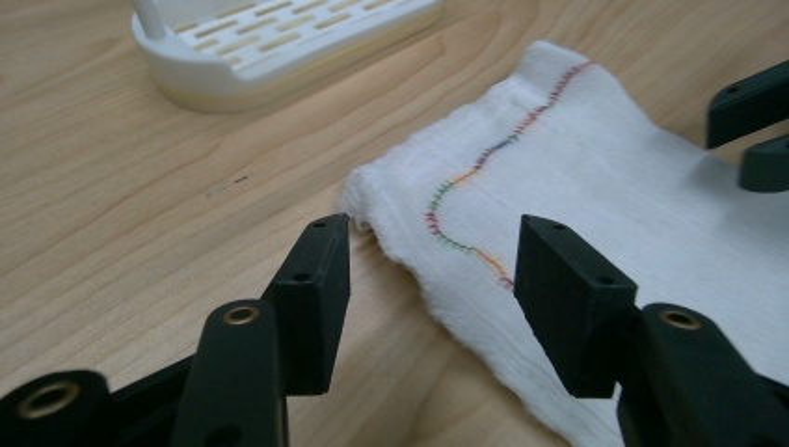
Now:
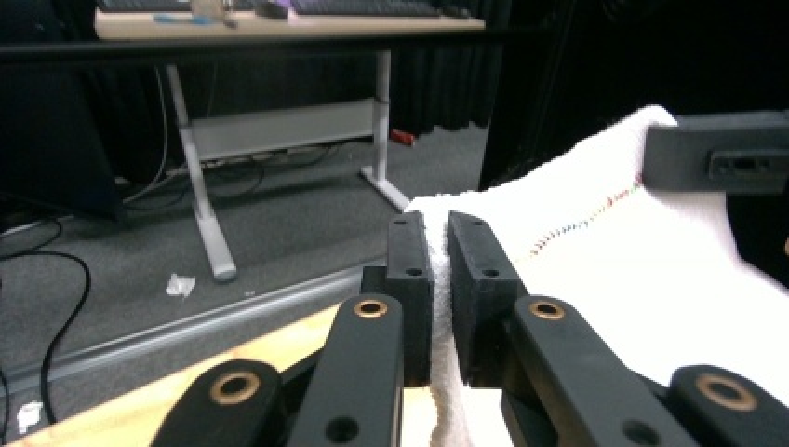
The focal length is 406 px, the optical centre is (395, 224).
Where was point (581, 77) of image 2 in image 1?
out of view
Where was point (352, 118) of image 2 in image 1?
out of view
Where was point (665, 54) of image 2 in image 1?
out of view
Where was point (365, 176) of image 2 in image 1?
out of view
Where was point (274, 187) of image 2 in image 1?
out of view
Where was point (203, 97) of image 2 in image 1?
out of view
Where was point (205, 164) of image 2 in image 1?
out of view
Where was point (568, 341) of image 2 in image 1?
on the gripper
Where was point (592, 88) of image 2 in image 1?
out of view
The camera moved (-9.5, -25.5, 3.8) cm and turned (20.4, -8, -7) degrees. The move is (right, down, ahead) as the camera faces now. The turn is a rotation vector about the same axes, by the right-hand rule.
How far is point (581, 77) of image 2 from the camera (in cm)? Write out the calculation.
In image 1: out of view, so can't triangulate
Estimated depth ≈ 129.3 cm
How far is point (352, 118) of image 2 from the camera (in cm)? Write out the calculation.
In image 1: out of view, so can't triangulate
Estimated depth ≈ 165.8 cm
